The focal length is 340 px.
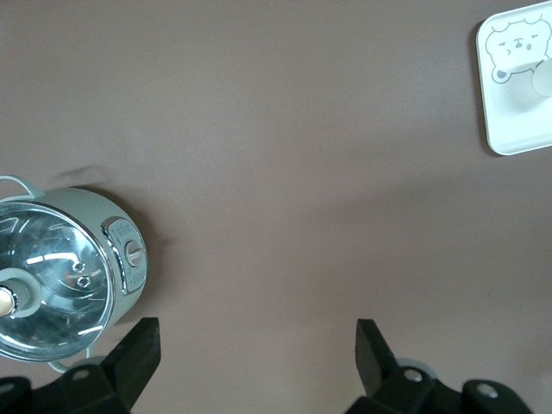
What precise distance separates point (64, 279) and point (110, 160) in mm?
206

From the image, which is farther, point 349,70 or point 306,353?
point 306,353

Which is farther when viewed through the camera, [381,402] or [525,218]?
[525,218]

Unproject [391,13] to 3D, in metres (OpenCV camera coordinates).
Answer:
(0.178, -0.313, 0.526)

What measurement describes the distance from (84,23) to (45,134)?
0.193 metres

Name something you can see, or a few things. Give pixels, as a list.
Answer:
- cup (543,79)

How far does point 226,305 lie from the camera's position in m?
0.613

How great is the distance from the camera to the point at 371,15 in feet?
1.728

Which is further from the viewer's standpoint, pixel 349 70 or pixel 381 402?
pixel 349 70

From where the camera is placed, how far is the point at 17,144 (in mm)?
567

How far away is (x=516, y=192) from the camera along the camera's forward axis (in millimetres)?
572

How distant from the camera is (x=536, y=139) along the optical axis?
556mm

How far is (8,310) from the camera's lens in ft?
1.376

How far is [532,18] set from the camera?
1.717 feet

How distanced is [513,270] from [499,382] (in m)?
0.224

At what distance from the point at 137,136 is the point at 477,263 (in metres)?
0.634

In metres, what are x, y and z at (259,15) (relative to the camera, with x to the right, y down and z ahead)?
(-0.031, -0.310, 0.528)

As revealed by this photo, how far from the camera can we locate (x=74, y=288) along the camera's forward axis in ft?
1.626
